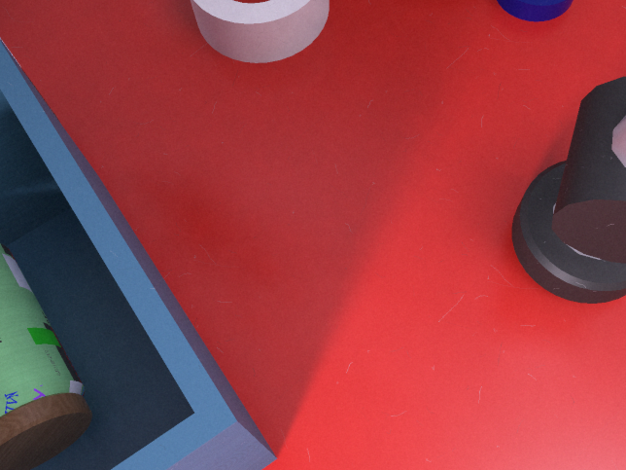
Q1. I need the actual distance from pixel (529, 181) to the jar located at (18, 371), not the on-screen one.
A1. Roughly 377 millimetres.

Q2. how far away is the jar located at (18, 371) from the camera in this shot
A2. Its depth is about 400 millimetres.

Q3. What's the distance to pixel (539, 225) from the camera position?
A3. It's about 467 millimetres away.

